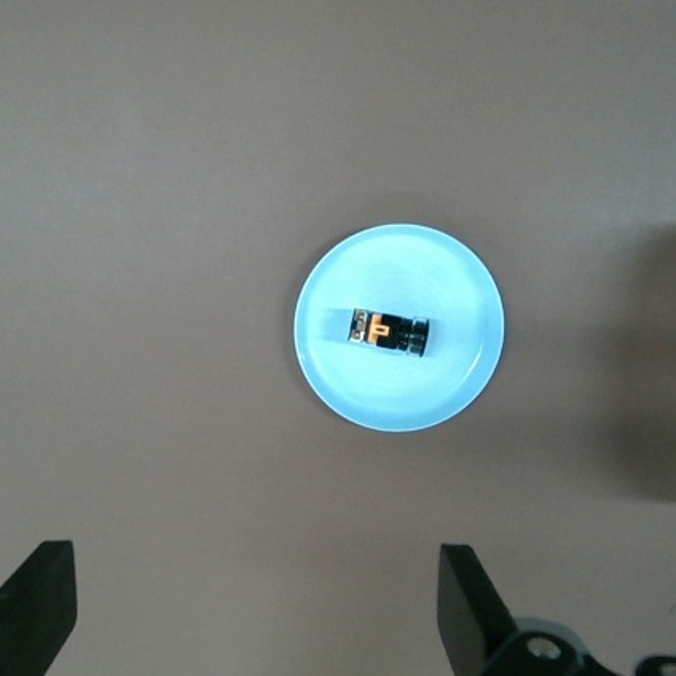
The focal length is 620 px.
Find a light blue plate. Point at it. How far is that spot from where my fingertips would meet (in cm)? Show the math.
Where the fingertips would meet: at (256, 578), depth ≈ 16.4 cm
Light blue plate: at (405, 270), depth ≈ 55.8 cm
Forward = object depth - fingertip depth = 55.8 - 16.4 = 39.4 cm
Right of the fingertips ≈ 11.0 cm
Down from the fingertips ≈ -13.0 cm
Total distance = √(forward² + right² + down²) = √(39.4² + 11.0² + (-13.0)²) = 42.9 cm
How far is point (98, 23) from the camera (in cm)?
54.6
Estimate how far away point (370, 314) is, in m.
0.532
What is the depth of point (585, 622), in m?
0.601
